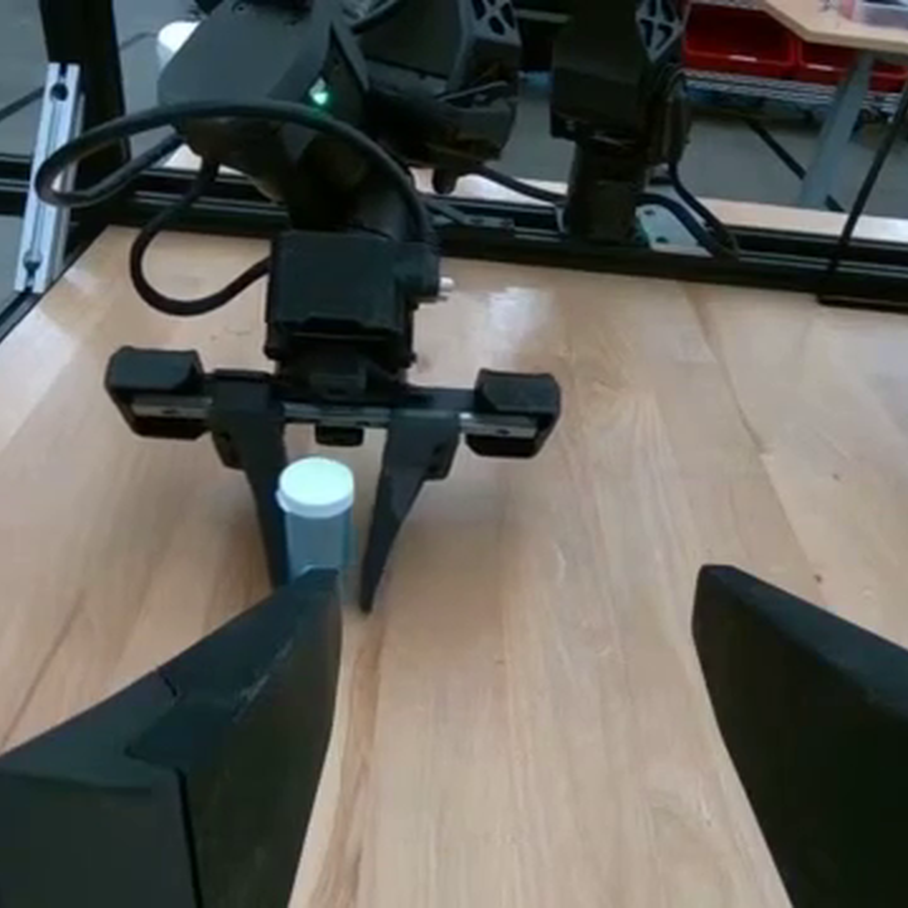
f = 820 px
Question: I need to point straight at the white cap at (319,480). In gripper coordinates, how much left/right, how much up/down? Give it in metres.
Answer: left 0.053 m; down 0.053 m

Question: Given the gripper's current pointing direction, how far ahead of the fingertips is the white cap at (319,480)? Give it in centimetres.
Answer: approximately 17.3 cm

